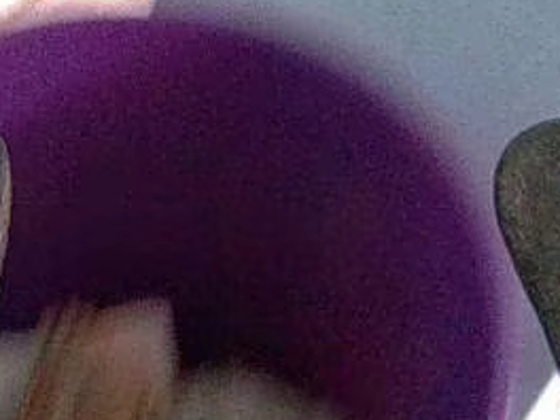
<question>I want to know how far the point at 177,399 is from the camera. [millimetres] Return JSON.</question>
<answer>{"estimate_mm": 496}</answer>
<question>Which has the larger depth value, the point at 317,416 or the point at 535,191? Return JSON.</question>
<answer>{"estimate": "point at 317,416"}</answer>
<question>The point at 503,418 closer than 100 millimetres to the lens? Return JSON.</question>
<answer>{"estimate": false}</answer>
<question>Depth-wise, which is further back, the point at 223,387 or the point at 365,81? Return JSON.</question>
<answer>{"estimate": "point at 223,387"}</answer>
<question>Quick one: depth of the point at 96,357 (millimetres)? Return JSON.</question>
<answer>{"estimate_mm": 478}</answer>
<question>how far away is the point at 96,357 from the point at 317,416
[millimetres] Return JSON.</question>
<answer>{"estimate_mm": 124}</answer>
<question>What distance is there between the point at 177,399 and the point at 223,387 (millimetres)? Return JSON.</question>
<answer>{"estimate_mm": 27}</answer>
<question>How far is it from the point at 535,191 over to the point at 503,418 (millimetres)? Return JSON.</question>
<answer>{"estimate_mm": 208}</answer>
